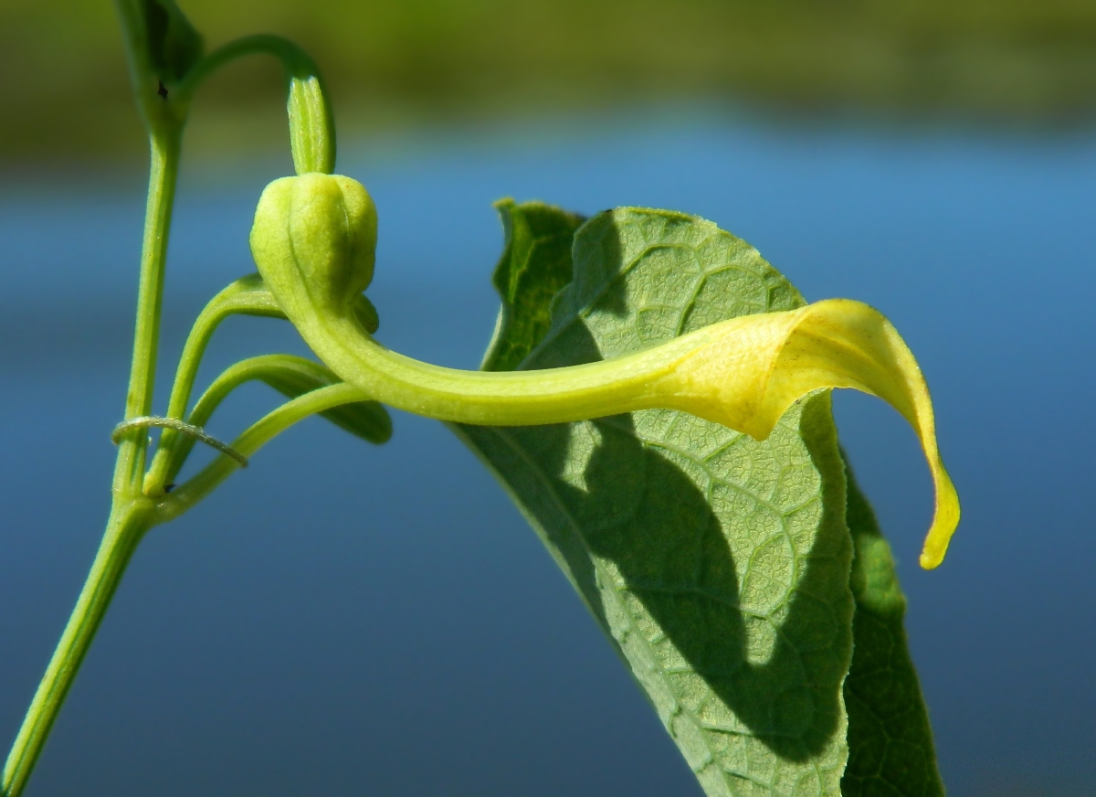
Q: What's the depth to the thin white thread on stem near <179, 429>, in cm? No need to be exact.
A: I'd say 6 cm.
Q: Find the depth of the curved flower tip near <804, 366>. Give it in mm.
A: Approximately 56 mm.
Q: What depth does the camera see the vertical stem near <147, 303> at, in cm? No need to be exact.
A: The vertical stem near <147, 303> sits about 7 cm away.
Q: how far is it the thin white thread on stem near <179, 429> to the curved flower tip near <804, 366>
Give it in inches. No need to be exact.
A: Looks like 1 in.
